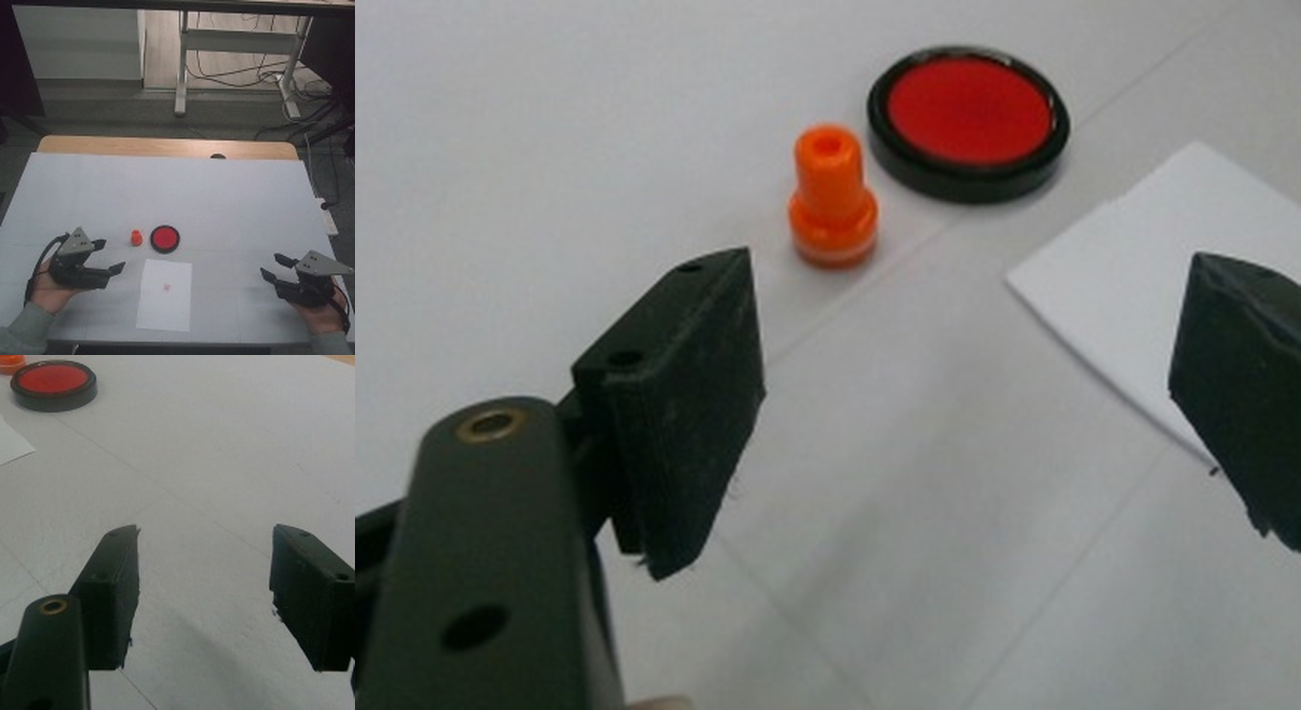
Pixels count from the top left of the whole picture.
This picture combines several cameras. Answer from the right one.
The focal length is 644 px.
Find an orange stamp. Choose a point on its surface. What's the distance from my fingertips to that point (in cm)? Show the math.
Where the fingertips would meet: pixel (954, 327), depth ≈ 10.8 cm
Orange stamp: pixel (832, 196), depth ≈ 17.3 cm
Forward = object depth − fingertip depth = 17.3 − 10.8 = 6.5 cm
Right of the fingertips ≈ -3.0 cm
Down from the fingertips ≈ -3.8 cm
Total distance = √(forward² + right² + down²) = √(6.5² + (-3.0)² + (-3.8)²) = 8.1 cm
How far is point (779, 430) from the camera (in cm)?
16.1
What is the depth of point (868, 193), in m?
0.185
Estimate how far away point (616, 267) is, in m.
0.184
